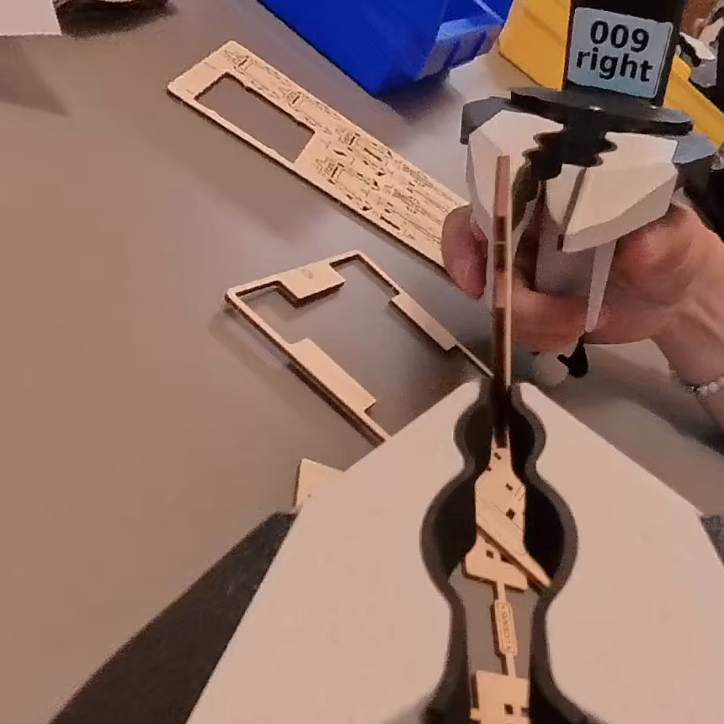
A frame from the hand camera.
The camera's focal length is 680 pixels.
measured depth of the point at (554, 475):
99 mm
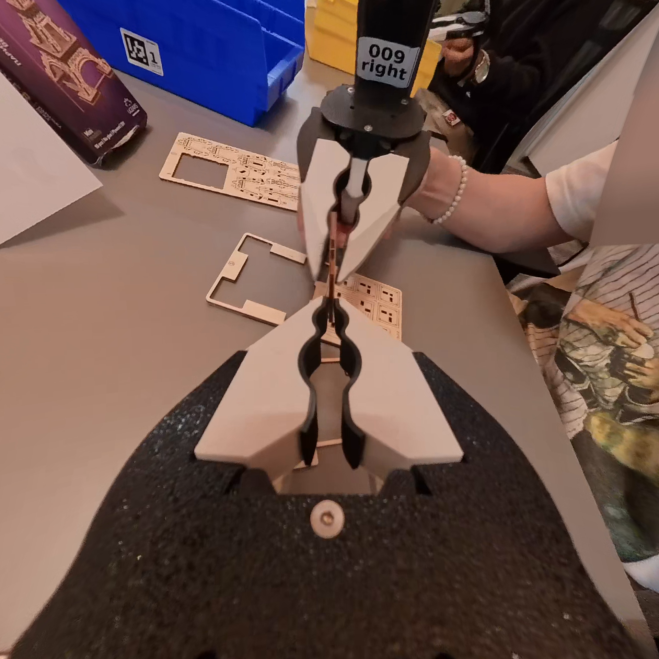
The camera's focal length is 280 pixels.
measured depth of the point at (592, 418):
261 mm
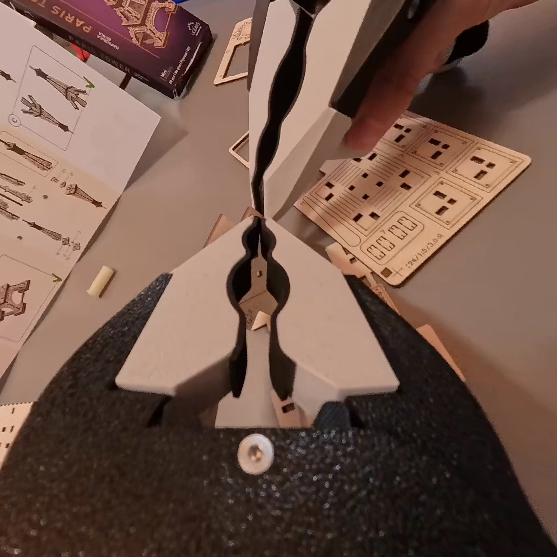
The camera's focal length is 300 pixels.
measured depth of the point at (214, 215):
221 mm
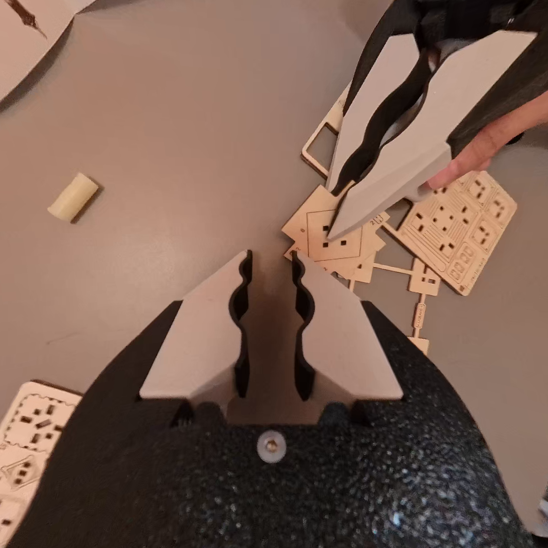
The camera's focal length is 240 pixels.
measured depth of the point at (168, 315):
88 mm
